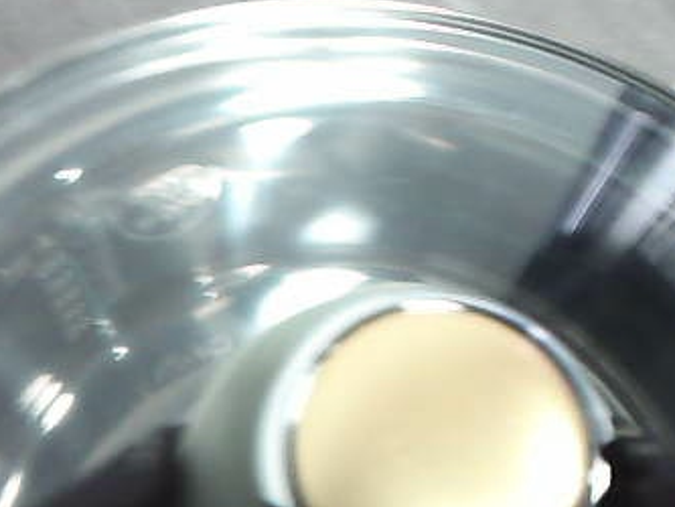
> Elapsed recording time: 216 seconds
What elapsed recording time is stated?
The stated elapsed recording time is 216 seconds.
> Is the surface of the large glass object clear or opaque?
The glass surface is clear.
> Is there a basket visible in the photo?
No, there is no basket visible in the photo.
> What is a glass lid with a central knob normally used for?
Covering a pot or pan.
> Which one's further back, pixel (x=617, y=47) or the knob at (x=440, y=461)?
Pixel (x=617, y=47), by depth.
